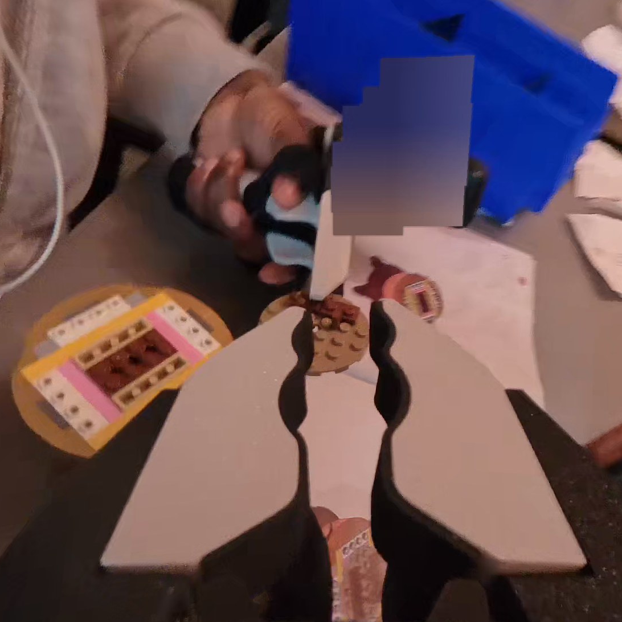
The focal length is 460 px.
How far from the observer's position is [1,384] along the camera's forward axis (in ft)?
0.79

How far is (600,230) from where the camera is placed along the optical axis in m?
0.45

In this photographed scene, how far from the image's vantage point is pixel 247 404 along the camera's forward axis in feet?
0.29

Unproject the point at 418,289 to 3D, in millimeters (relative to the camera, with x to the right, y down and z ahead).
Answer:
(86, -13, 350)

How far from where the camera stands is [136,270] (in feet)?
0.99

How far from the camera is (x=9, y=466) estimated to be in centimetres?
21.8

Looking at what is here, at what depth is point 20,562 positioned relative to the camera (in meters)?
0.06

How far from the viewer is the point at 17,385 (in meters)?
0.18

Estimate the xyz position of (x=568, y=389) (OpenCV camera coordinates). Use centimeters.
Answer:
(19.3, 6.0, 32.0)

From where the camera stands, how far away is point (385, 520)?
0.07m

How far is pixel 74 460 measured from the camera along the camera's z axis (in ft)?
0.74

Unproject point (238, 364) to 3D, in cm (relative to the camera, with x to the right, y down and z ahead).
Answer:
(-1.5, 1.3, 10.1)
